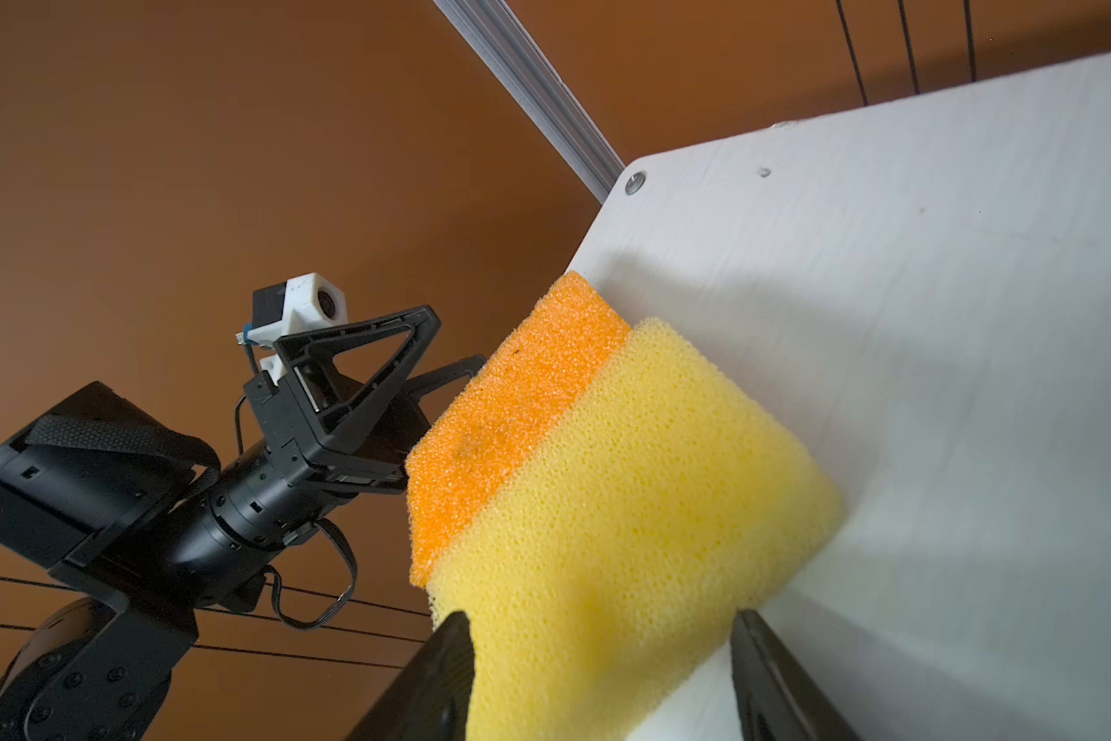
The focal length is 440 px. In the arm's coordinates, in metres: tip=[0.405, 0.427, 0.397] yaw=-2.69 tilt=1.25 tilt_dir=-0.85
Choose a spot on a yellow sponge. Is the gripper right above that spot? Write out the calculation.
Yellow sponge: at (665, 509)
Where the gripper would land: (625, 641)
Offset right in the picture ≈ 0.015 m
Offset up in the picture ≈ 0.025 m
Picture right, in the arm's axes = (cos(yaw), sin(yaw)) = (cos(-2.69), sin(-2.69)) = (-0.900, -0.436)
Picture up, in the arm's axes = (-sin(yaw), cos(yaw)) = (0.436, -0.900)
Move = offset right × picture right + offset up × picture up = 0.015 × (-0.900, -0.436) + 0.025 × (0.436, -0.900) = (-0.003, -0.029) m
New position = tip + move = (0.405, 0.427) + (-0.003, -0.029) = (0.402, 0.398) m
Distance to move = √((-0.003)² + (-0.029)²) = 0.029 m
Lined up (within 0.02 m)? 0.029 ≥ 0.02, so no
